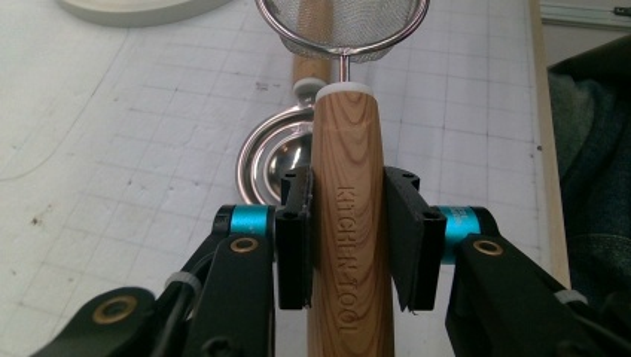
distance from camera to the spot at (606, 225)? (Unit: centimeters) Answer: 22.7 centimeters.
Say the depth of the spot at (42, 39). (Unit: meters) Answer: 0.240 meters.
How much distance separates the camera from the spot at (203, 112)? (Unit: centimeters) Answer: 19.9 centimeters.
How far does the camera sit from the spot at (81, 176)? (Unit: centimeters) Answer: 18.5 centimeters.
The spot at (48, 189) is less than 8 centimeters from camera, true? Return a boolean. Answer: False
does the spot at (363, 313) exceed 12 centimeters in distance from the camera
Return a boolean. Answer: False
